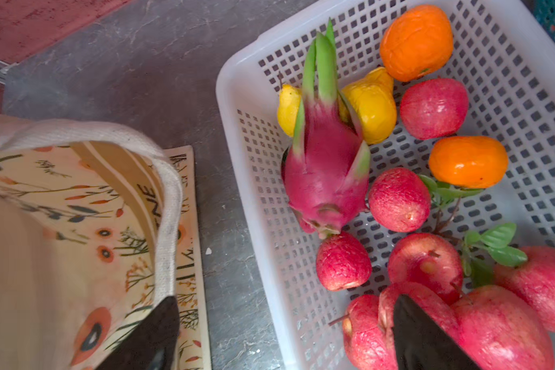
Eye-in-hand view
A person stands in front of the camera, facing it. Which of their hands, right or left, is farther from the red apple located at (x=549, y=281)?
right
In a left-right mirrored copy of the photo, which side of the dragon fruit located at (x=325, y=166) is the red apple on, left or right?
left
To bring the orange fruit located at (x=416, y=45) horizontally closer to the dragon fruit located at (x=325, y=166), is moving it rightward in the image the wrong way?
yes
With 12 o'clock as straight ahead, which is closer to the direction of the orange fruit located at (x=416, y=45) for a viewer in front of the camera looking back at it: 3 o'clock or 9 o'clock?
9 o'clock
